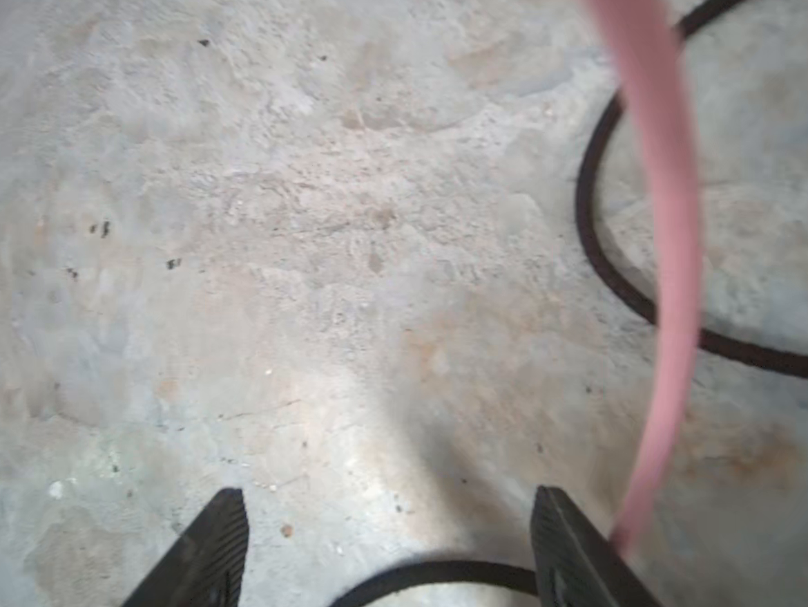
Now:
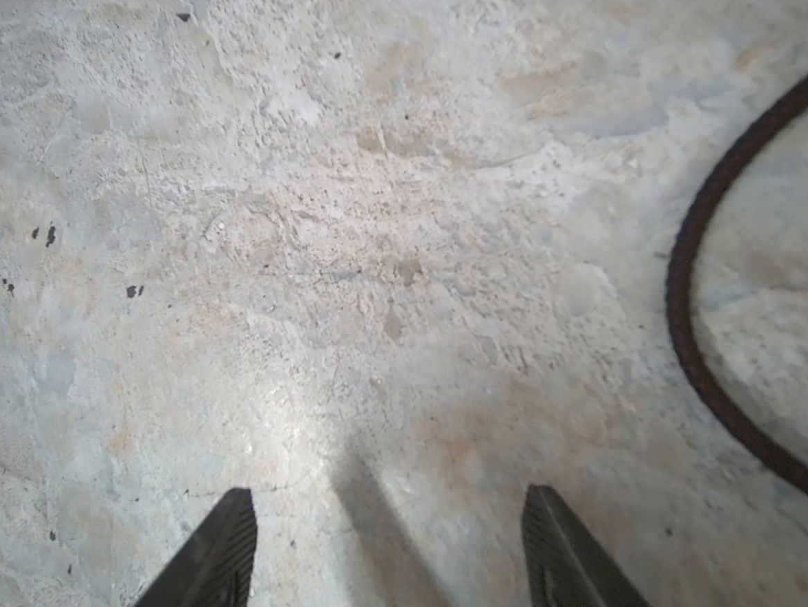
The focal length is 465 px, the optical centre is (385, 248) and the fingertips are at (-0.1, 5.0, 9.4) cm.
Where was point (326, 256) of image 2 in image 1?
[321, 215]
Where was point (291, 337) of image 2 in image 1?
[297, 282]
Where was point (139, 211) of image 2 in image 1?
[175, 200]
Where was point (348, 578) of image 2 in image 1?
[348, 464]
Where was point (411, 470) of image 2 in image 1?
[393, 372]
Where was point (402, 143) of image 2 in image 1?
[376, 119]
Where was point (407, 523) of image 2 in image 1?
[391, 414]
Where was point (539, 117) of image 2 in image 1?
[478, 86]
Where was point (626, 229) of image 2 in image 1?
[546, 163]
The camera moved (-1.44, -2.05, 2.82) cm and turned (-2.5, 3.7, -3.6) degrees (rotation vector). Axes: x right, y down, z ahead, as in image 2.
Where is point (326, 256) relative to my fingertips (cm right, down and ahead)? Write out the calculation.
Match in image 1: (321, 215)
Lens distortion: small
With the camera's turn undone = (321, 215) rotated by (2.5, -3.7, 3.6) degrees = (293, 189)
Disparity in y = 189 − 256 = -67 px
Pixels from centre = 189 − 248 = -59 px
Depth = (focal length × move down − pixels from centre × move ahead) ÷ disparity = (465 × (-2.05) − (-59) × 2.82) ÷ (-67) = (-953.25 − (-166.38)) ÷ (-67) = -786.87 ÷ (-67) = 11.7 cm
Right of the camera = (x − centre x) × depth ÷ focal length = (326 − 385) × 11.7 ÷ 465 = -1.5 cm
Down from the camera = (y − centre y) × depth ÷ focal length = (256 − 248) × 11.7 ÷ 465 = 0.2 cm
From the fingertips = (right, down, depth) − fingertips = (-1.5, 0.2, 11.7) − (-0.1, 5.0, 9.4) = (-1.4, -4.8, 2.3) cm
Is that point where the fingertips would close? no
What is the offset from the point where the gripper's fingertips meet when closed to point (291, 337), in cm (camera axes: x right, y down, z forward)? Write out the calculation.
Match in image 1: (297, 282)
Lens distortion: small
With the camera's turn undone = (297, 282) rotated by (2.5, -3.7, 3.6) degrees = (264, 255)
Disparity in y = 255 − 337 = -82 px
Pixels from centre = 255 − 248 = 7 px
Depth = (focal length × move down − pixels from centre × move ahead) ÷ disparity = (465 × (-2.05) − 7 × 2.82) ÷ (-82) = (-953.25 − 19.74) ÷ (-82) = -972.99 ÷ (-82) = 11.9 cm
Right of the camera ≈ -2.4 cm
Down from the camera ≈ 2.1 cm
From the fingertips = (right, down, depth) − fingertips = (-2.4, 2.1, 11.9) − (-0.1, 5.0, 9.4) = (-2.3, -2.9, 2.5) cm
Is that point where the fingertips would close? no
